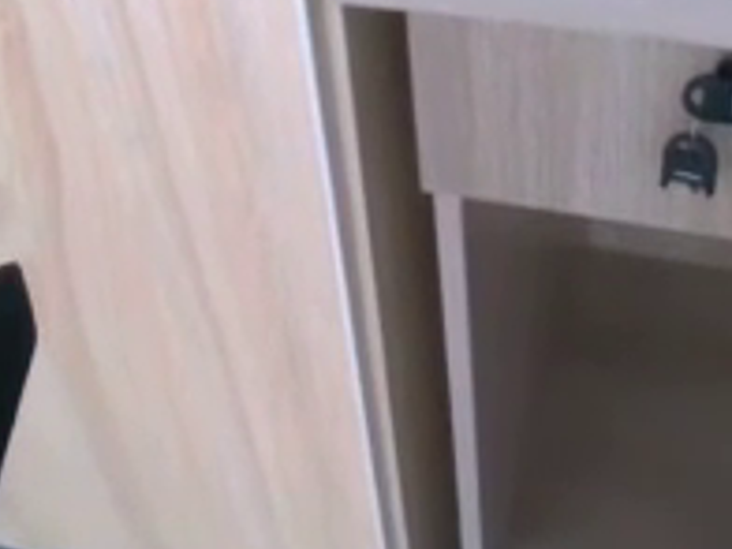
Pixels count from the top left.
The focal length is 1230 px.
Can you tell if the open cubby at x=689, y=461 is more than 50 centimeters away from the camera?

yes

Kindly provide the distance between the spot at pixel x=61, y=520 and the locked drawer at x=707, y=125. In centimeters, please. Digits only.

61.5

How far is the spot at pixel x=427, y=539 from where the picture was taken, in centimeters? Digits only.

89.3

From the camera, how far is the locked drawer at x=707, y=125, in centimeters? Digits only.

53.6

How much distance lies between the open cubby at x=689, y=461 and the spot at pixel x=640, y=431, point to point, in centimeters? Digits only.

4.7

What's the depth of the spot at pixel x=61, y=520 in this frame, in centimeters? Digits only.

94.3

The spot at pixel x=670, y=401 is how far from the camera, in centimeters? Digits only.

102.1

